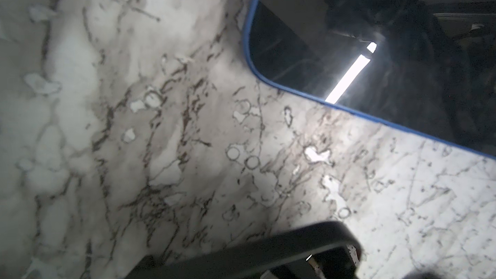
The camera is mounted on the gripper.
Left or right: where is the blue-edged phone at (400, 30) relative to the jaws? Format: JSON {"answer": "right"}
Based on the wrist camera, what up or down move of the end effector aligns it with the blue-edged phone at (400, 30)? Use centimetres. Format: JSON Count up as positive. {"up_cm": 8.3}
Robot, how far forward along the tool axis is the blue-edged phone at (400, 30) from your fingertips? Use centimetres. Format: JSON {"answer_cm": 0.9}
